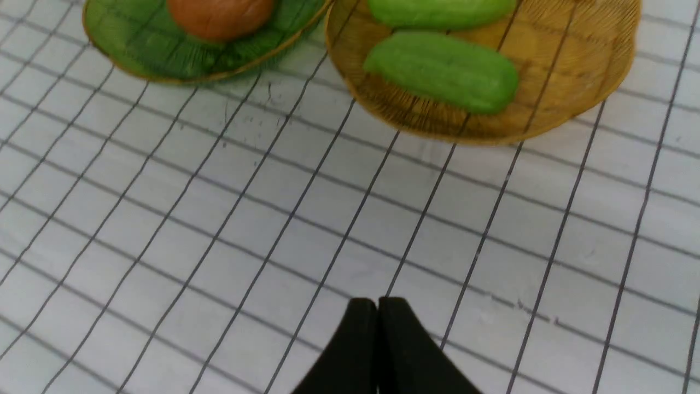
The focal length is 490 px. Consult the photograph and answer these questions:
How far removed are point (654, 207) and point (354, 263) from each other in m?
0.228

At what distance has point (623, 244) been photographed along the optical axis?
0.361 meters

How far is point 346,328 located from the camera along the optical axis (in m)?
0.099

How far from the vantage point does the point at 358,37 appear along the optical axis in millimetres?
461

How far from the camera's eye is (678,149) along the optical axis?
0.390m

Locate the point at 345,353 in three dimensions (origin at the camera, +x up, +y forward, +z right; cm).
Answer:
(-2.6, 8.9, -0.3)

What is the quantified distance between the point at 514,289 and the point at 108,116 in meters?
0.392

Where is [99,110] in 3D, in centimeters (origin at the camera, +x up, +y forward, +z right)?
(9.1, 47.3, -24.8)

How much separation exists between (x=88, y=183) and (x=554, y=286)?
0.393m

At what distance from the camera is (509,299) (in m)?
0.352

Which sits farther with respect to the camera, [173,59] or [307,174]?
[173,59]

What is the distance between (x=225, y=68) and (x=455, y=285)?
0.292 meters

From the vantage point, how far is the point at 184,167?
43.4 cm

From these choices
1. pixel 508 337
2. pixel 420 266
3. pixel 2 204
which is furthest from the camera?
pixel 2 204

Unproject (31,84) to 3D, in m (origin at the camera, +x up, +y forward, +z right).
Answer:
(0.122, 0.499, -0.331)

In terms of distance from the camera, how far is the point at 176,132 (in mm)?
451

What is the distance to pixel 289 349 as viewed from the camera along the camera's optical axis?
1.156ft

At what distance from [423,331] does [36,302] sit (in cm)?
40.3

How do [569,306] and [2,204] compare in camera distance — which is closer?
[569,306]

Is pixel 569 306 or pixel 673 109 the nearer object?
pixel 569 306

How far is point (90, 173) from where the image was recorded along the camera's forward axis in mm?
443

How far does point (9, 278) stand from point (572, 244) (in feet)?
1.459

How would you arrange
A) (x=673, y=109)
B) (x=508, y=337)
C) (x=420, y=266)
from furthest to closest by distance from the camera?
(x=673, y=109), (x=420, y=266), (x=508, y=337)
